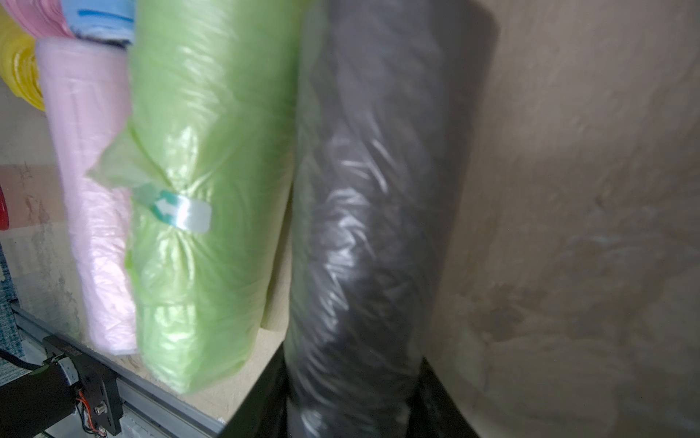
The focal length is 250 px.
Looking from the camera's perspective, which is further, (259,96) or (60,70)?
(60,70)

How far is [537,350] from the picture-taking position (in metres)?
0.08

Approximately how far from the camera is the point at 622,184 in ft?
0.21

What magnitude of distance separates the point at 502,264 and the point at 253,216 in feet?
0.26

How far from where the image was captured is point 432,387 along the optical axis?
0.07 metres

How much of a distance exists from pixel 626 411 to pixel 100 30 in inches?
8.27

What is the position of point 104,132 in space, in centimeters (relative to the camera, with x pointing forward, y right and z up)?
(10.6, -10.4, 3.4)

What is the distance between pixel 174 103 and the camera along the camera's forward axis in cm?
6.5

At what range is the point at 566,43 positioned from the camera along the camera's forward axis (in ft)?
0.21

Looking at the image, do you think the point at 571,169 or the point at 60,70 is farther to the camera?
the point at 60,70

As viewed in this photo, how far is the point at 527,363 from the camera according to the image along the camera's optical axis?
79 millimetres

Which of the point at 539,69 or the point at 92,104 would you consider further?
the point at 92,104

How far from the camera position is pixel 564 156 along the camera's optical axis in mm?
68

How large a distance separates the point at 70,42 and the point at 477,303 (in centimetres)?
17.8

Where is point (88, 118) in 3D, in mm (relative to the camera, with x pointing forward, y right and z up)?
(103, -109, 39)

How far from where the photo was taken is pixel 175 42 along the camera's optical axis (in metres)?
0.06

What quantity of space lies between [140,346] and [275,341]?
5.8 centimetres

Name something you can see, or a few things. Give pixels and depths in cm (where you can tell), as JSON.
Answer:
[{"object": "green roll", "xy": [212, 189], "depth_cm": 6.9}, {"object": "grey roll", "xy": [372, 212]}, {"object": "pink roll", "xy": [92, 189]}]
